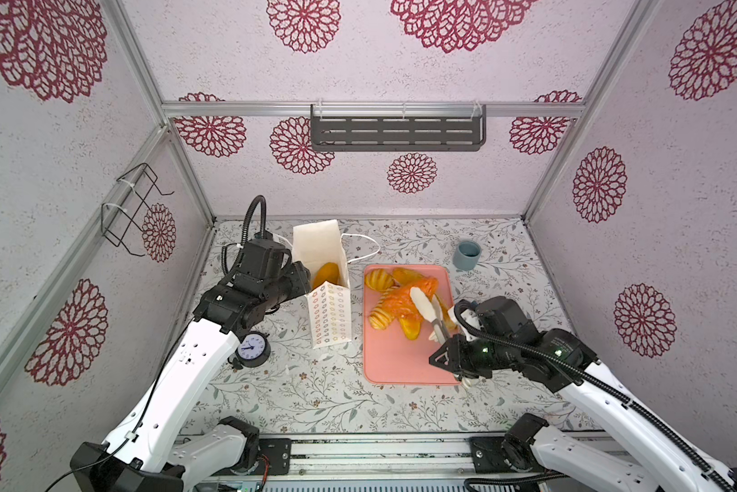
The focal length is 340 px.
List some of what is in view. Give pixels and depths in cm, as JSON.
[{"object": "white paper gift bag", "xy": [329, 306], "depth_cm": 80.1}, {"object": "grey-blue cup", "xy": [466, 255], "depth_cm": 104.9}, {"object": "aluminium base rail", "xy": [489, 455], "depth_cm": 75.1}]
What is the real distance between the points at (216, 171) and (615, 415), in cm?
115.7
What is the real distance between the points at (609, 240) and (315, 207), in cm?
91.5
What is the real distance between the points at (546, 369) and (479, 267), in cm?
64.3
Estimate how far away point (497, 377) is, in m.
0.873
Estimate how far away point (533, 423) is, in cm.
67.1
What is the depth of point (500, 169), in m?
1.142
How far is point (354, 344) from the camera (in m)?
0.931
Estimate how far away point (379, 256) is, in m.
1.131
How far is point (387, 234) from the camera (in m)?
1.197
